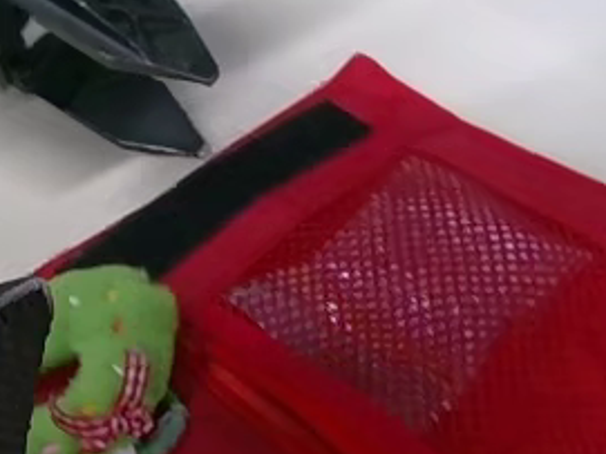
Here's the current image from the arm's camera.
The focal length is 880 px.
**Determine the distance from the point at 502,265 to the point at 434,410. [millimeters] A rough figure will do. Answer in JSON.**
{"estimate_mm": 59}

**Find the distance between the point at 591,247 and the point at 43,12. [millimeters] A rough figure will do. Answer in JSON.**
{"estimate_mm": 184}

**Depth check: is the point at 269,133 in front of the point at 434,410 from the camera's point of view? Answer in JSON.**
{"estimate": false}

